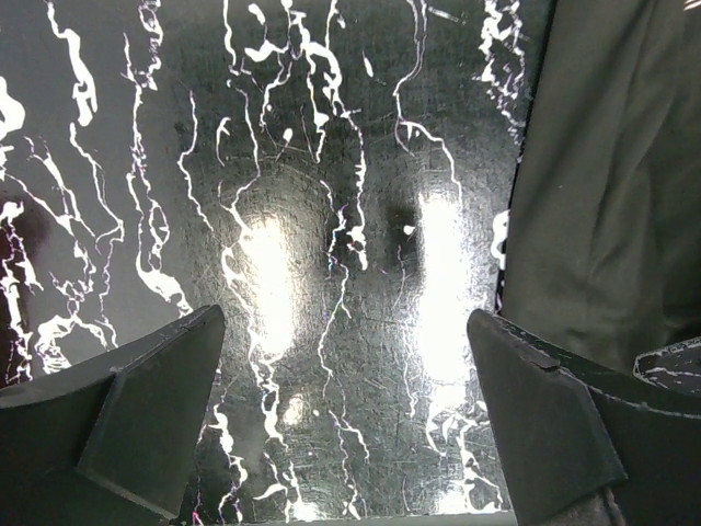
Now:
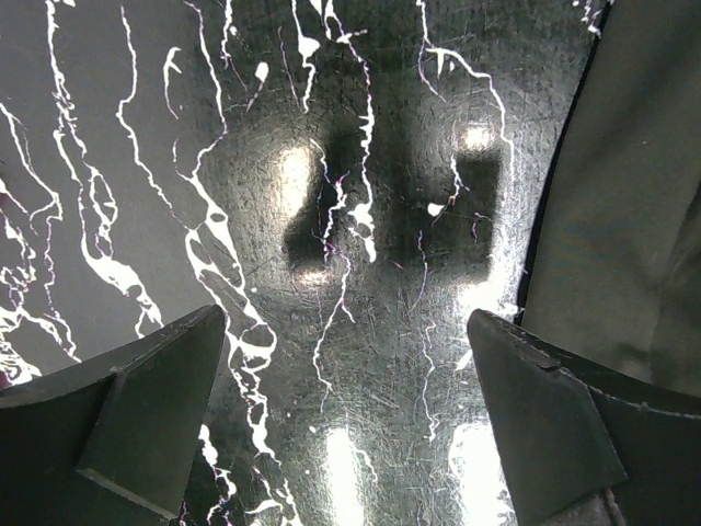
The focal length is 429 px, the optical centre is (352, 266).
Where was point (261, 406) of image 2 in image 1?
[273, 393]
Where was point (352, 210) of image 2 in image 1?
[349, 231]
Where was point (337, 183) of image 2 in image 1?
[339, 212]
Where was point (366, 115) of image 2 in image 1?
[360, 164]
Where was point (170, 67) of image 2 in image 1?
[221, 131]
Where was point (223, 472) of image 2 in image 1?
[237, 459]
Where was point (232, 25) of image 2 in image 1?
[269, 104]
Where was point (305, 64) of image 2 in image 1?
[318, 130]
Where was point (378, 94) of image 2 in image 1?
[368, 151]
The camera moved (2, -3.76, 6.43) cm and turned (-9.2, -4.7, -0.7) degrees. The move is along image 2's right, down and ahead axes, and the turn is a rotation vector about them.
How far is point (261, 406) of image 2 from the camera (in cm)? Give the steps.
In image 1: (273, 393)
Lens distortion: small
With the camera's turn undone = (273, 393) rotated by (9.2, 4.7, 0.7) degrees = (310, 319)
Parallax in y = 319 - 406 = -87 px
Pixels from centre = 319 - 266 = 53 px
Depth = (focal length · move down - pixels from centre · move ahead) / parallax = (429 · (-3.76) - 53 · 6.43) / (-87) = (-1613.04 - 340.79) / (-87) = -1953.83 / (-87) = 22.5 cm
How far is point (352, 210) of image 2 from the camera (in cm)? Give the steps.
In image 1: (349, 231)
Lens distortion: small
With the camera's turn undone = (349, 231) rotated by (9.2, 4.7, 0.7) degrees = (386, 160)
Parallax in y = 160 - 210 = -50 px
Pixels from centre = 160 - 266 = -106 px
Depth = (focal length · move down - pixels from centre · move ahead) / parallax = (429 · (-3.76) - (-106) · 6.43) / (-50) = (-1613.04 - (-681.58)) / (-50) = -931.46 / (-50) = 18.6 cm
